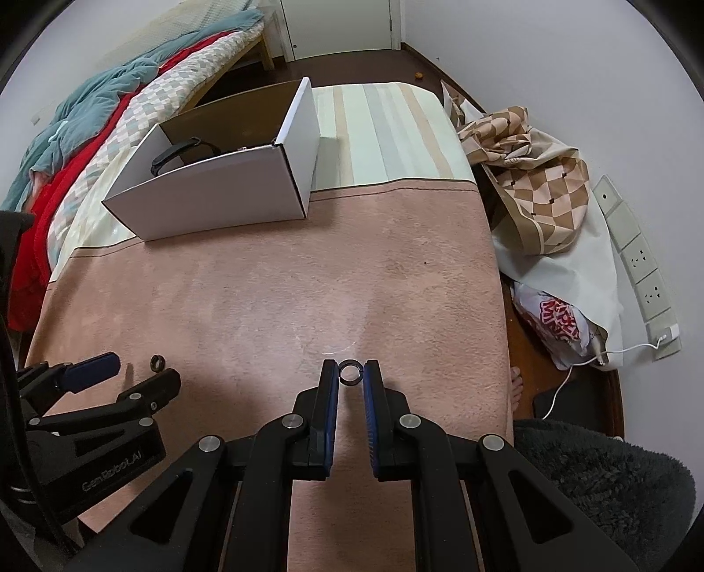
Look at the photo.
The photo places the point at (321,474) at a depth of 2.5 inches.
Depth-wise, of the point at (289,337) and the point at (385,147), the nearer is the point at (289,337).
The distance from the point at (524,405) to the point at (385,147) is 23.6 inches.
